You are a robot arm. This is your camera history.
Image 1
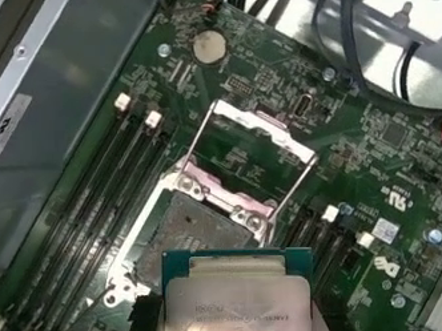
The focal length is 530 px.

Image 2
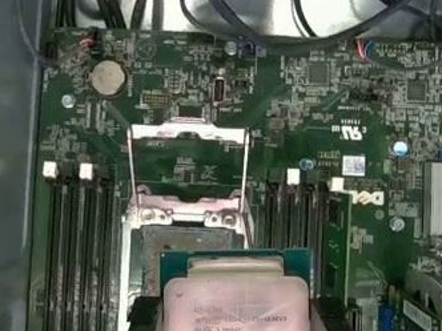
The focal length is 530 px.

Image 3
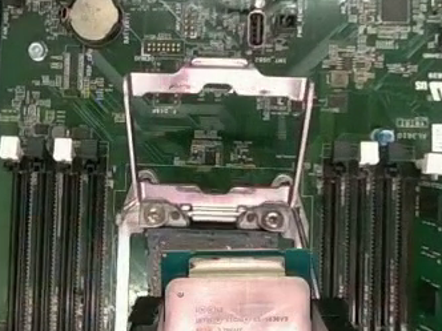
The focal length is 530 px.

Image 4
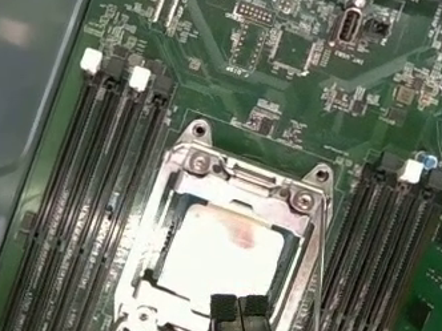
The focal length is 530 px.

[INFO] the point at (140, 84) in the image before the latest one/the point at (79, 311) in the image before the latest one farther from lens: point at (79, 311) in the image before the latest one
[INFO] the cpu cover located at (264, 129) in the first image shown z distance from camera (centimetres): 31.9
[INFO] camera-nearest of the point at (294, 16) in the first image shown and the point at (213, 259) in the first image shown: point at (213, 259) in the first image shown
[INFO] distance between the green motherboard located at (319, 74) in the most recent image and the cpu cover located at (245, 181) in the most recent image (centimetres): 5.5
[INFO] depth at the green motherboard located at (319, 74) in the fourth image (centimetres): 22.4
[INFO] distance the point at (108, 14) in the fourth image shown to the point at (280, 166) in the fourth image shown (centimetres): 9.8
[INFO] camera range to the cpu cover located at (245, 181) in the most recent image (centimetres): 22.2
